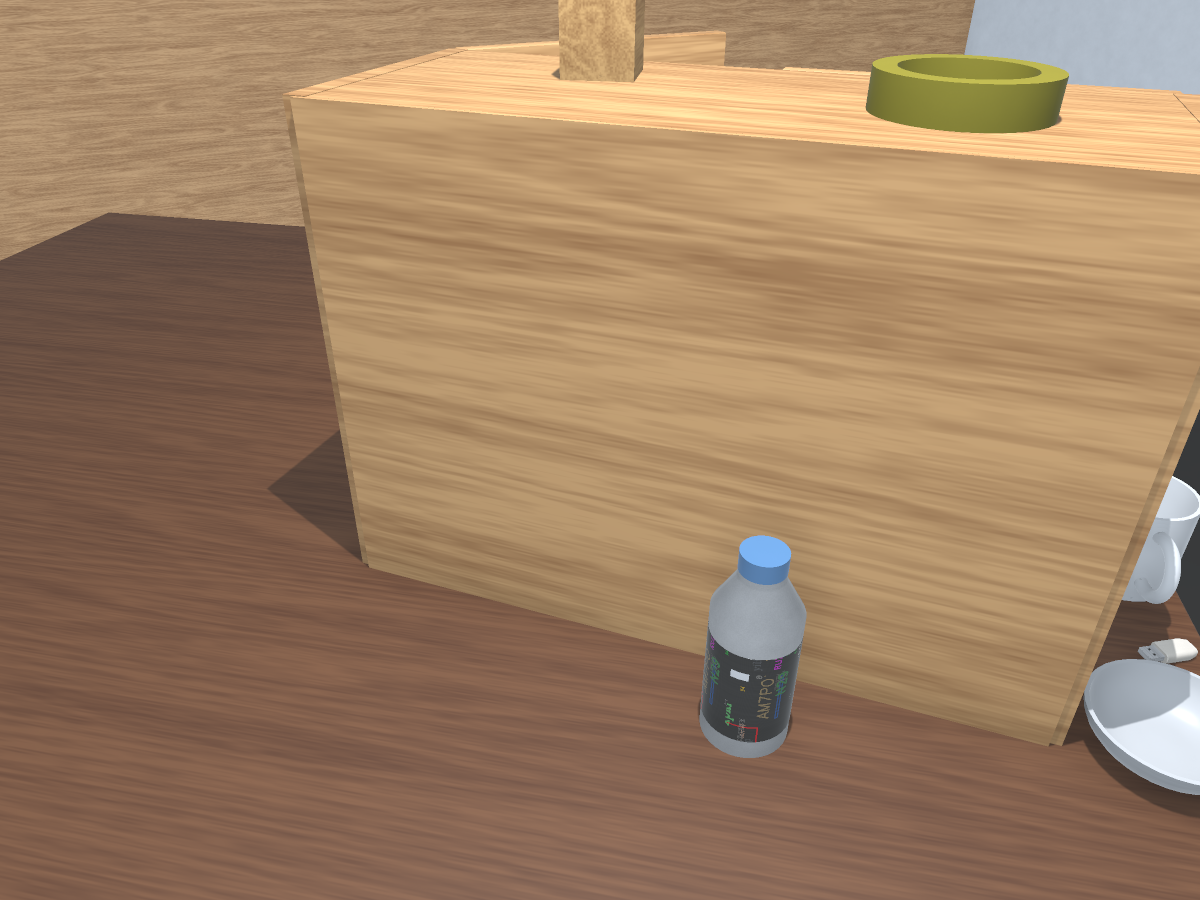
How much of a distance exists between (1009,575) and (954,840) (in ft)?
0.520

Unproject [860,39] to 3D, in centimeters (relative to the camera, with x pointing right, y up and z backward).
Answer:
(102.5, 161.5, -351.3)

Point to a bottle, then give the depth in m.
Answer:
(752, 652), 0.525 m

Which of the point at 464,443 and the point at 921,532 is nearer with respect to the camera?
the point at 921,532

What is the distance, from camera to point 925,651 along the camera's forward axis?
57.9 cm

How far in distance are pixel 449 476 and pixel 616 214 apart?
24.3cm

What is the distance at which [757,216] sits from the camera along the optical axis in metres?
0.477

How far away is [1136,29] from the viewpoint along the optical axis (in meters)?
3.084

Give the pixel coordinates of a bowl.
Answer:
(1148, 720)

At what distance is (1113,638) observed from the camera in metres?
0.668

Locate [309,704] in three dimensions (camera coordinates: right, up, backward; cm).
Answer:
(-19.8, -17.4, -60.9)

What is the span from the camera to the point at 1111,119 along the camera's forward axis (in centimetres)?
49.7

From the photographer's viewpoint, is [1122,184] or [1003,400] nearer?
[1122,184]

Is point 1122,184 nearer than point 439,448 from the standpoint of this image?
Yes

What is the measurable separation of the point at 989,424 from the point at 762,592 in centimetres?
15.6

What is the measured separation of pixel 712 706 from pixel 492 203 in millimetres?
339

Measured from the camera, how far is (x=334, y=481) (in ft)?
2.762

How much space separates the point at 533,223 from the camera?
1.726 ft

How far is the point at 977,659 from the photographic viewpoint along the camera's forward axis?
0.568 meters
